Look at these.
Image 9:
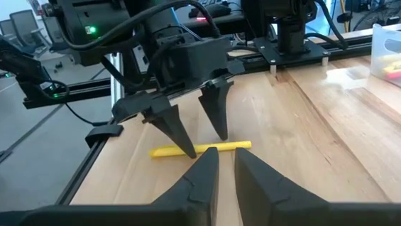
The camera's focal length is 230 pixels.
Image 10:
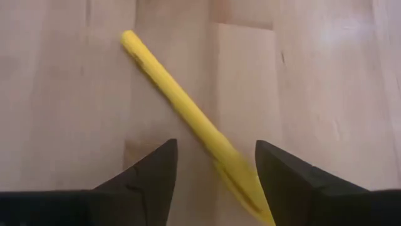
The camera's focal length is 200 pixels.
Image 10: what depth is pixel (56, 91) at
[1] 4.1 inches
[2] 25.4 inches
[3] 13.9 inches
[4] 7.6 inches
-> 1
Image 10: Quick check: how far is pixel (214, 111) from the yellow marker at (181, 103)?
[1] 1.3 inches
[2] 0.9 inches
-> 2
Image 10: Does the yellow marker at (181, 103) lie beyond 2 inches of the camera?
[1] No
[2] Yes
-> 2
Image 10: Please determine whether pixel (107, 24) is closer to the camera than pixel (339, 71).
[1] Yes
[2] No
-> 1
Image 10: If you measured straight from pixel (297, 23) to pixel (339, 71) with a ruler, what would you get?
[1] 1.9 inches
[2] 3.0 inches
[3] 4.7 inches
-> 1
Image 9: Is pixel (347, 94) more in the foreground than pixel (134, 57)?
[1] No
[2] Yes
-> 2
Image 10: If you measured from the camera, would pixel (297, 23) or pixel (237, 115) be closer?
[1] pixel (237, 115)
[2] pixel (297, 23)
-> 1
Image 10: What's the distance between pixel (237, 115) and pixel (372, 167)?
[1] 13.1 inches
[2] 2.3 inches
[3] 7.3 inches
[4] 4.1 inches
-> 4
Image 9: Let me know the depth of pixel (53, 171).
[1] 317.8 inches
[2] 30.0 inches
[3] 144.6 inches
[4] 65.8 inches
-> 4
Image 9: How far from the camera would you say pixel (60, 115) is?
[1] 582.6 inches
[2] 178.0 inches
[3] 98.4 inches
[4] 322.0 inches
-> 3
